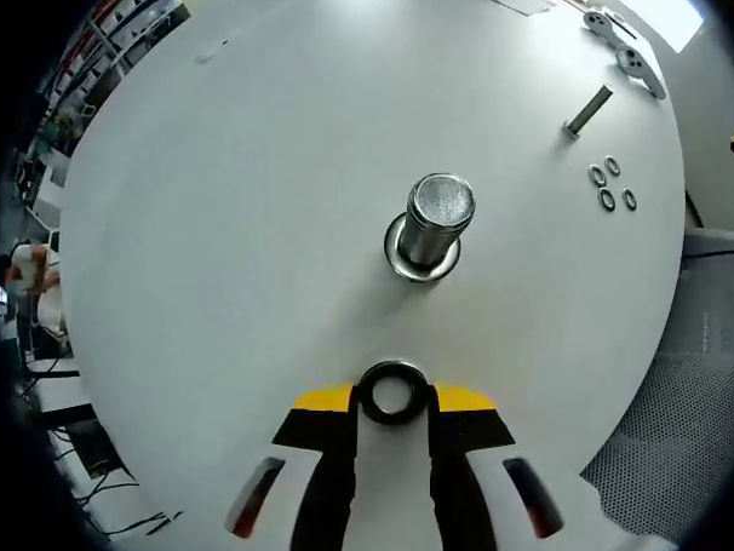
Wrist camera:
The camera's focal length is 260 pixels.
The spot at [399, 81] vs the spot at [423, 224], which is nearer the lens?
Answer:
the spot at [423, 224]
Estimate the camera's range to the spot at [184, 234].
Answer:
~15.2 cm
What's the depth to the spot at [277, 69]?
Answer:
~16.9 cm
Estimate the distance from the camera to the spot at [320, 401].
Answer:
~9.0 cm
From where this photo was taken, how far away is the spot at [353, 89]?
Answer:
~15.5 cm
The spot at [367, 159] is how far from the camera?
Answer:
~14.4 cm
